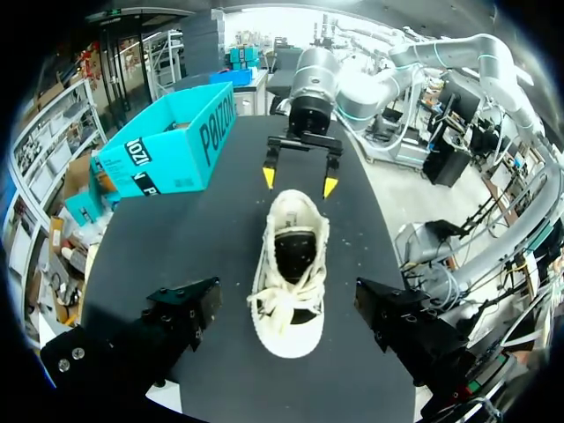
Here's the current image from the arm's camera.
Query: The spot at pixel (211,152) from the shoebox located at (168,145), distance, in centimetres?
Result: About 13.2 cm.
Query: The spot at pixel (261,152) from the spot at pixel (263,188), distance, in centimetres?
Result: About 14.4 cm.
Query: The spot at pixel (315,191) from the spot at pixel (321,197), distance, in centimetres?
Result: About 2.1 cm.
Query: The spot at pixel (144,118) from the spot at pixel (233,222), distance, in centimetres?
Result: About 51.3 cm.
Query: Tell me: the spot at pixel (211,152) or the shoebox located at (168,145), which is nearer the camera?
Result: The shoebox located at (168,145).
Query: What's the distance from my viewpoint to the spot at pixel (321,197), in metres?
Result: About 0.395 m.
